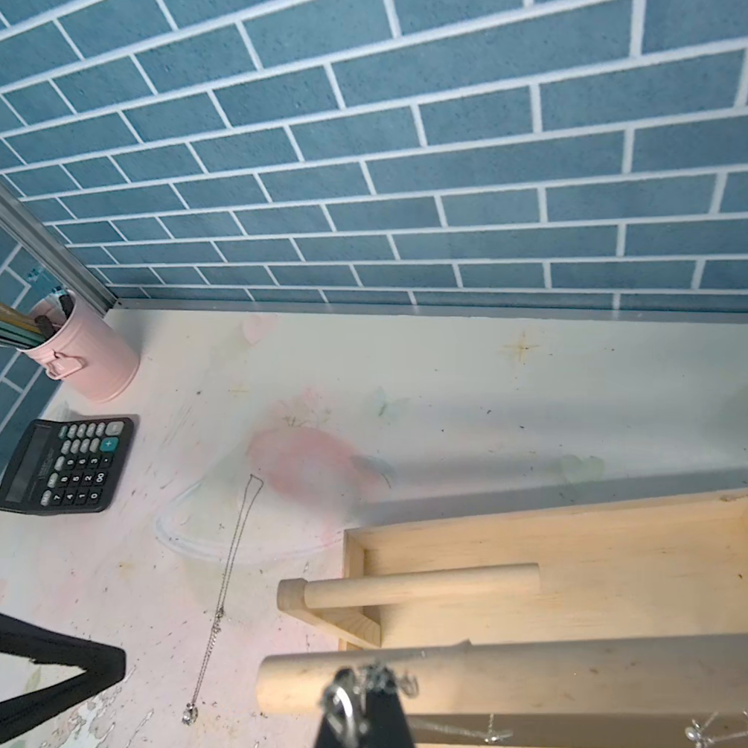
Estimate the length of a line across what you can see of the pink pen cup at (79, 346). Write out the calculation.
Actual size: about 9.4 cm
Edges: (52, 378), (103, 320)
Size in the image = sqrt((103 - 52)^2 + (378 - 320)^2) = 77 px
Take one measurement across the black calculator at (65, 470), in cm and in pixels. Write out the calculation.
Actual size: about 11.8 cm
Edges: (64, 422), (66, 513)
Size in the image = sqrt((66 - 64)^2 + (513 - 422)^2) = 91 px
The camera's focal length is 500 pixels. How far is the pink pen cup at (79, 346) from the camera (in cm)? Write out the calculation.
Distance = focal length * actual size / size in the image = 500 * 9.4 / 77 = 61.0 cm
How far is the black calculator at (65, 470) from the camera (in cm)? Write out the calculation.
Distance = focal length * actual size / size in the image = 500 * 11.8 / 91 = 64.8 cm
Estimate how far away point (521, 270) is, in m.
0.513
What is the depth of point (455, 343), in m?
0.541
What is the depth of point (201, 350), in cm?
68.2
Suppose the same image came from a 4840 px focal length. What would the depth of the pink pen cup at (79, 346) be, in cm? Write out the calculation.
Distance = focal length * actual size / size in the image = 4840 * 9.4 / 77 = 590.9 cm
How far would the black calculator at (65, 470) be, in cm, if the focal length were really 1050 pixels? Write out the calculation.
Distance = focal length * actual size / size in the image = 1050 * 11.8 / 91 = 136.2 cm
